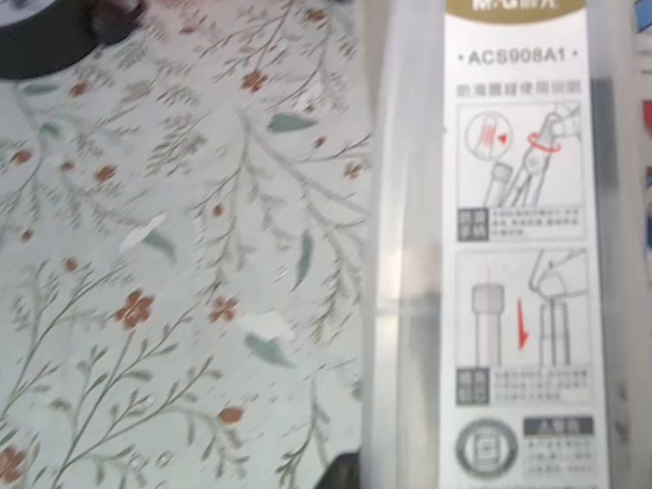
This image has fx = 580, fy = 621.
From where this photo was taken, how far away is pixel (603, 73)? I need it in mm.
83

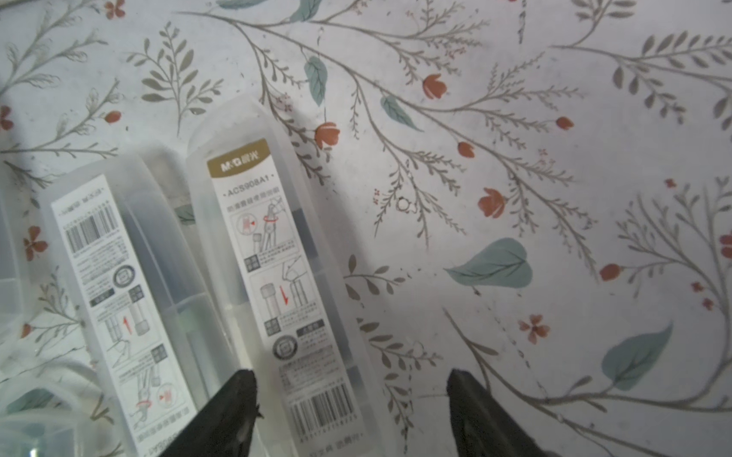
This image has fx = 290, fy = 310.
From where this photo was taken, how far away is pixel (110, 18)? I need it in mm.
139

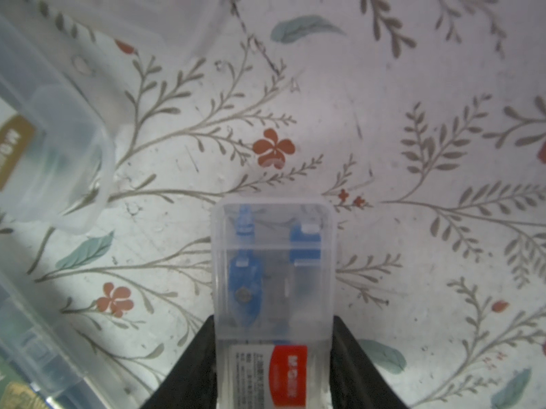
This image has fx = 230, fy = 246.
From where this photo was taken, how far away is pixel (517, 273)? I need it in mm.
93

